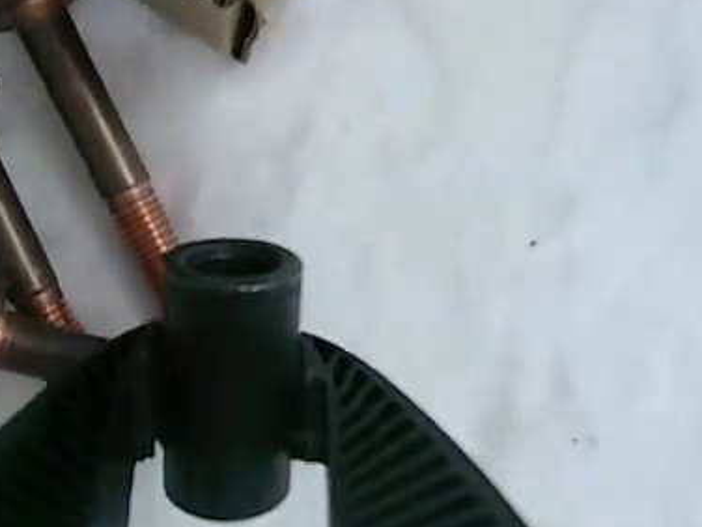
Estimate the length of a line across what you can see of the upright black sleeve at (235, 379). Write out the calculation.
Actual size: about 1.9 cm
Edge pixels: (167, 379), (303, 379)
Size in the image = 303 - 167 = 136 px
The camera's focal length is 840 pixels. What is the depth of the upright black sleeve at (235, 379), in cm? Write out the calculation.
Distance from the camera = focal length * actual size / size in the image = 840 * 1.9 / 136 = 11.7 cm
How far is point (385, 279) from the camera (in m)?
0.163
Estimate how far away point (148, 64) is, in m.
0.162
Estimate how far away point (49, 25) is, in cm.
14.7
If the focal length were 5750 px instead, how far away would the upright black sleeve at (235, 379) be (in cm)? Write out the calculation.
Distance from the camera = focal length * actual size / size in the image = 5750 * 1.9 / 136 = 80.3 cm
